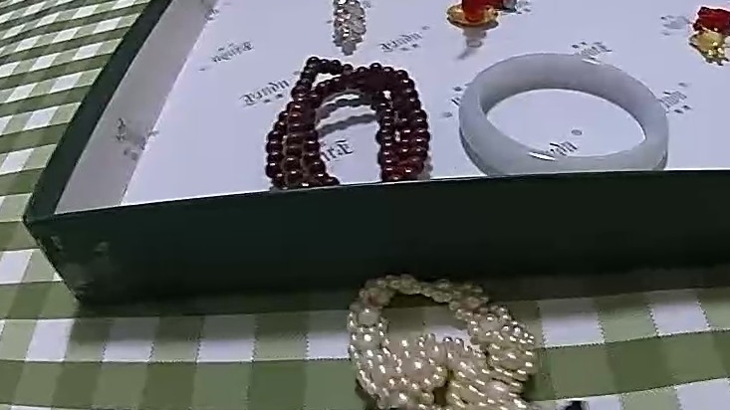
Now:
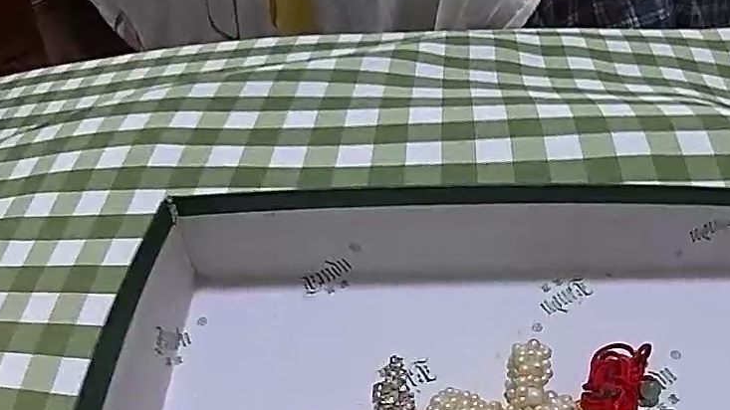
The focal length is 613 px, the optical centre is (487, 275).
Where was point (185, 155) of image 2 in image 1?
out of view
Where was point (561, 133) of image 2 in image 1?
out of view
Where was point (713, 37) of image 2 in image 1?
out of view
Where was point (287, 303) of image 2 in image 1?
out of view
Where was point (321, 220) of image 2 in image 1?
out of view
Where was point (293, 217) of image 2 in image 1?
out of view
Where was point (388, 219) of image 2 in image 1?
out of view
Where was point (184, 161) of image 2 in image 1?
out of view
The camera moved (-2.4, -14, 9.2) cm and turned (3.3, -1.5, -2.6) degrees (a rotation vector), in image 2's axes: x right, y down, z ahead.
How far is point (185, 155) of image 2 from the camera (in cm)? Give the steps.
Match in image 1: out of view, so can't triangulate
Depth: about 24.4 cm
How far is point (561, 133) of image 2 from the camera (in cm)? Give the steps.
Match in image 1: out of view, so can't triangulate
Depth: about 25.7 cm
